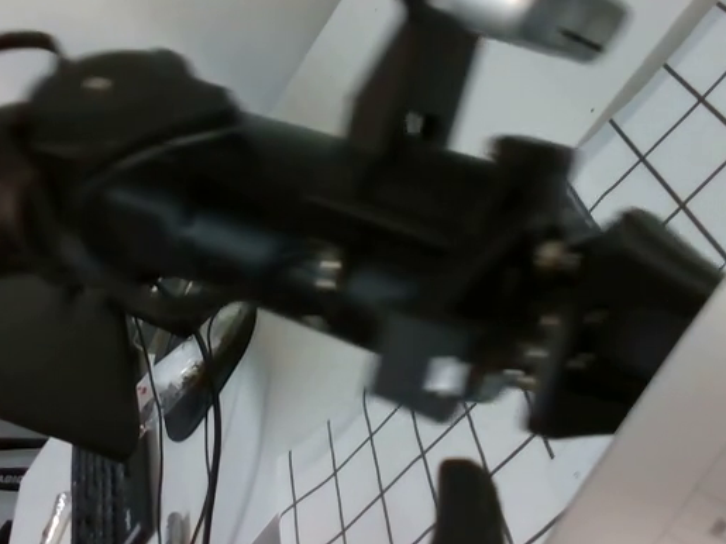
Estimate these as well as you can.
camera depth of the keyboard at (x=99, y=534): 890 mm
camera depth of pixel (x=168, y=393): 888 mm
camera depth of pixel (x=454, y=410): 228 mm
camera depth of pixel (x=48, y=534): 1069 mm
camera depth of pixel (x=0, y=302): 701 mm
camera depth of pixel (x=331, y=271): 236 mm
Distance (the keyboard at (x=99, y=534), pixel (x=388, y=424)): 489 mm
